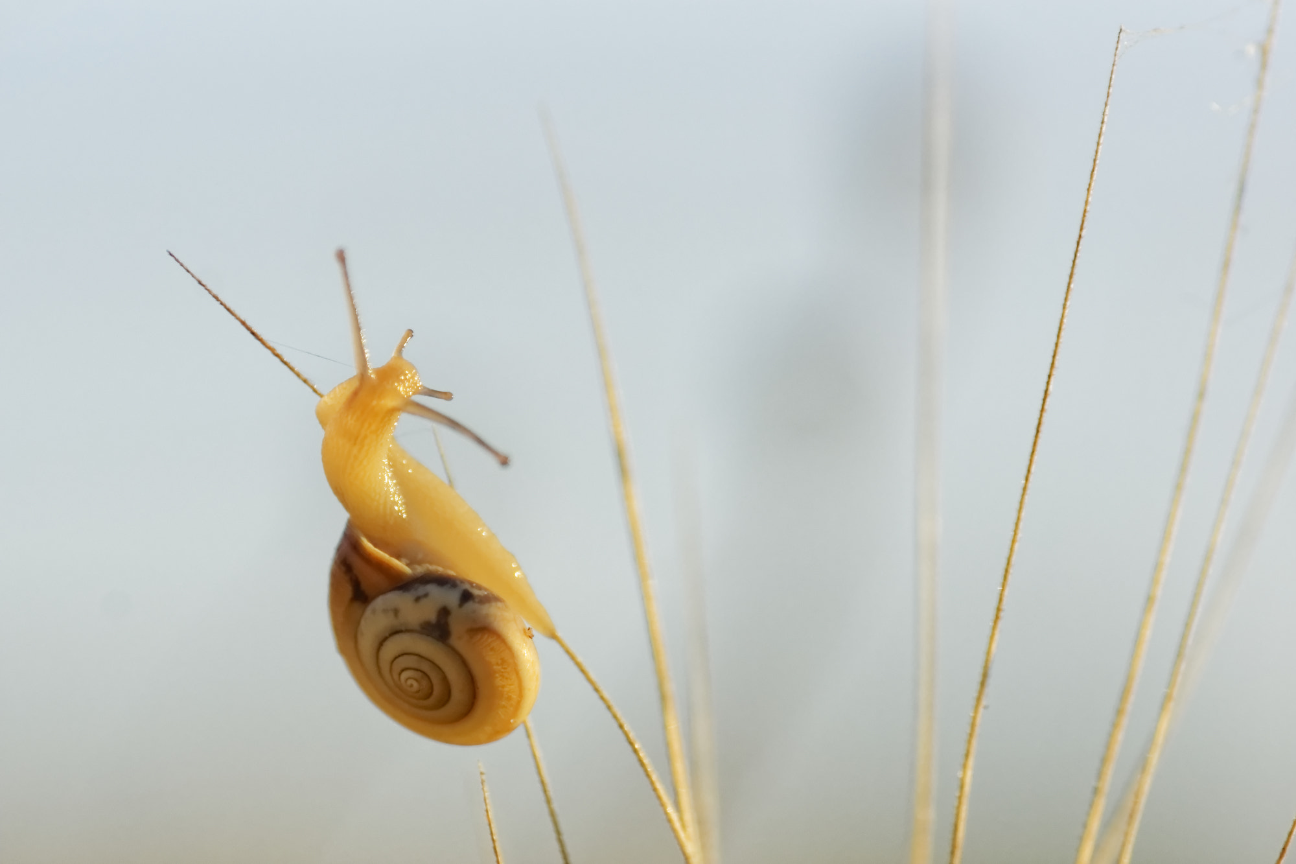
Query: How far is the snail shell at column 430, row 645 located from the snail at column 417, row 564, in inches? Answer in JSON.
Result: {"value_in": 0.2}
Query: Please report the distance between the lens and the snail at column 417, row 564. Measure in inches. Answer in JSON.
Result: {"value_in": 2.9}
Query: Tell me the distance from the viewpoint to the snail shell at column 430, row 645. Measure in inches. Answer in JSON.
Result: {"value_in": 2.8}
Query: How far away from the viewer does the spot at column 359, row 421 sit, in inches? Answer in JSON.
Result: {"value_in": 3.0}
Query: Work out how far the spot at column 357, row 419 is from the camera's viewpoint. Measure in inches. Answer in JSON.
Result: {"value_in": 3.0}
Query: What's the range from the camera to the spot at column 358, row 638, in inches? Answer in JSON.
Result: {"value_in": 2.9}
